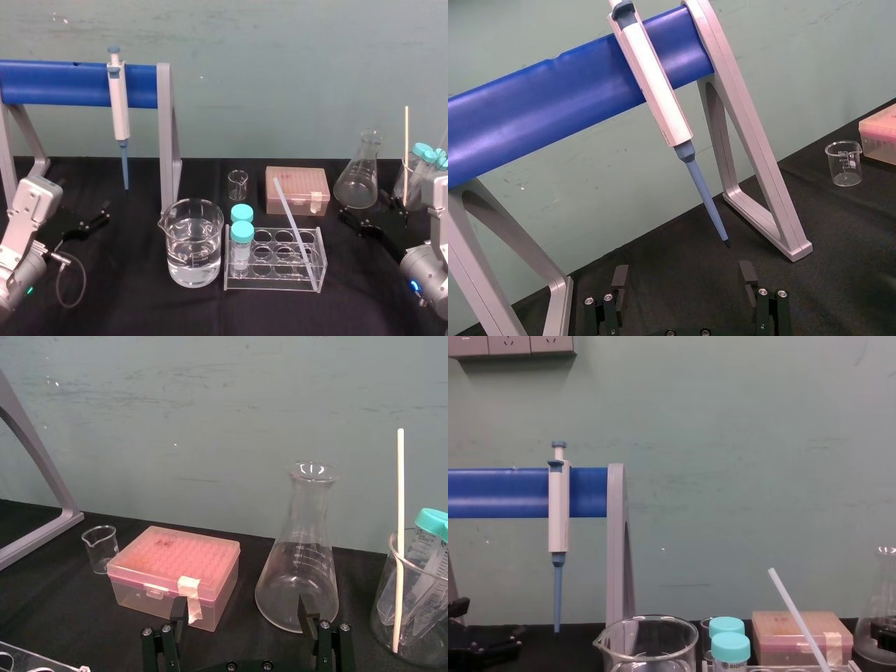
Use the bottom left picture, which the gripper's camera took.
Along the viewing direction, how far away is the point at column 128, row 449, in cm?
71.4 centimetres

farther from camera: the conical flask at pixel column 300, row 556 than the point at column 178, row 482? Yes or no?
no

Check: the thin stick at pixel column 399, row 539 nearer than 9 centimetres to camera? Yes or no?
no

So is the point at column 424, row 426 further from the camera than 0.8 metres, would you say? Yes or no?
no

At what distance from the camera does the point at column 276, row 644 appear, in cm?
24.7 centimetres

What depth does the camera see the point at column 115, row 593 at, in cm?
28.3 centimetres

